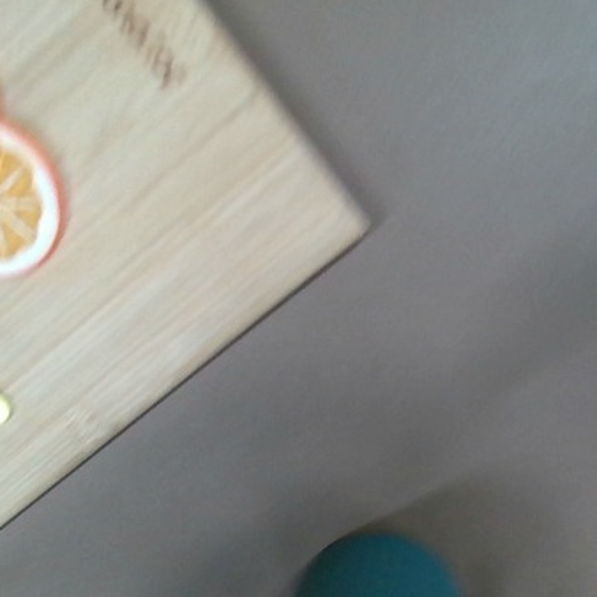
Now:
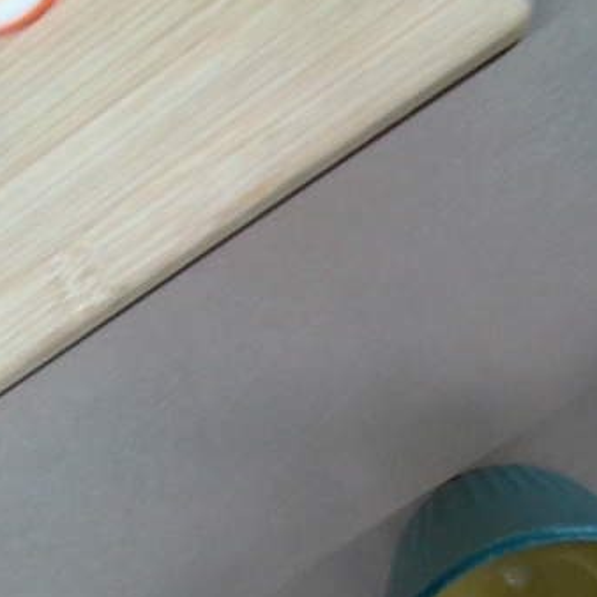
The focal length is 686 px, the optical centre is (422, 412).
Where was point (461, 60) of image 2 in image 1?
[323, 261]
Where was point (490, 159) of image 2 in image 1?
[356, 313]
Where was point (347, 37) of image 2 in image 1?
[245, 255]
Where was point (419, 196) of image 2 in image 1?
[311, 341]
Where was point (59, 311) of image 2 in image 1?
[76, 443]
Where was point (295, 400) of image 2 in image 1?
[243, 482]
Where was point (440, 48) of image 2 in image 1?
[307, 256]
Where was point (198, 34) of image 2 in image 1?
[149, 262]
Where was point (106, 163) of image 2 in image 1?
[97, 347]
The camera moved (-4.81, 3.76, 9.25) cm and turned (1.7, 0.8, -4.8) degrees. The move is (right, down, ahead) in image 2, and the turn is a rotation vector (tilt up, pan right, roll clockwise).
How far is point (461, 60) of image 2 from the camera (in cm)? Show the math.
In image 1: (323, 261)
Lens distortion: small
Corrected for the turn = (323, 261) rotated by (-1.7, -0.8, 4.8) degrees = (326, 274)
Disparity in y = 274 - 60 = 214 px
Pixels from centre = 274 - 412 = -138 px
Depth = (focal length · move down - pixels from centre · move ahead) / disparity = (686 · 3.76 - (-138) · 9.25) / 214 = (2579.36 - (-1276.5)) / 214 = 3855.86 / 214 = 18.0 cm
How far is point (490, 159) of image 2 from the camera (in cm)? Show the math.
In image 1: (356, 313)
Lens distortion: small
Corrected for the turn = (356, 313) rotated by (-1.7, -0.8, 4.8) degrees = (354, 328)
Disparity in y = 328 - 159 = 169 px
Pixels from centre = 328 - 412 = -84 px
Depth = (focal length · move down - pixels from centre · move ahead) / disparity = (686 · 3.76 - (-84) · 9.25) / 169 = (2579.36 - (-777)) / 169 = 3356.36 / 169 = 19.9 cm
